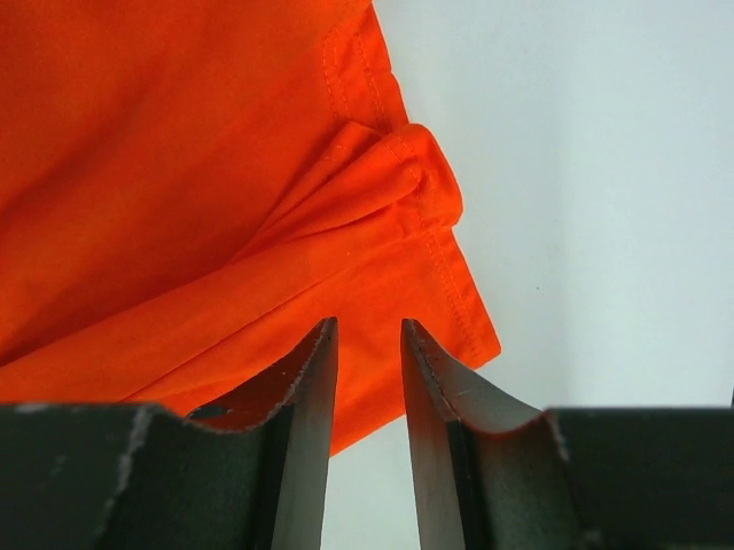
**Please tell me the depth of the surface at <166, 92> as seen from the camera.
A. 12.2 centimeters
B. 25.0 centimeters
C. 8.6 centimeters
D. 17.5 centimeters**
D. 17.5 centimeters

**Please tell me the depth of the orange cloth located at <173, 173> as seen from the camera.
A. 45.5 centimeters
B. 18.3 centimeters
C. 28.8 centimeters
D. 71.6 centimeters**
B. 18.3 centimeters

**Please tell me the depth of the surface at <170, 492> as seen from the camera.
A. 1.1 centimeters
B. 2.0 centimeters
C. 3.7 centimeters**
C. 3.7 centimeters

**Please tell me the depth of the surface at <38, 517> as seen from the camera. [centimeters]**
3.0 centimeters

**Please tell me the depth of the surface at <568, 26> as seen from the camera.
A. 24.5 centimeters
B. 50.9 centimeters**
A. 24.5 centimeters

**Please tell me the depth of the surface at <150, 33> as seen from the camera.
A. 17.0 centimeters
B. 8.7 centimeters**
A. 17.0 centimeters

